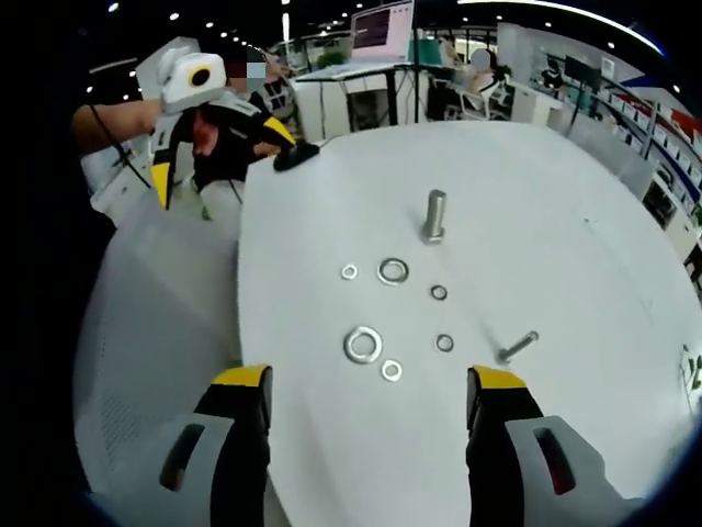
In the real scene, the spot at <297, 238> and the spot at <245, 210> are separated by 5.8 inches, point to point.
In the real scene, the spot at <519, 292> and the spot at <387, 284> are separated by 5.9 inches, point to point.
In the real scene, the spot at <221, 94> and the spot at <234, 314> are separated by 10.9 inches, point to point.
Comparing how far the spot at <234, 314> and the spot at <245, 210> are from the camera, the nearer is the spot at <234, 314>.
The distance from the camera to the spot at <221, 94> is 7.4 inches.
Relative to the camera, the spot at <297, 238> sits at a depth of 11.7 inches.
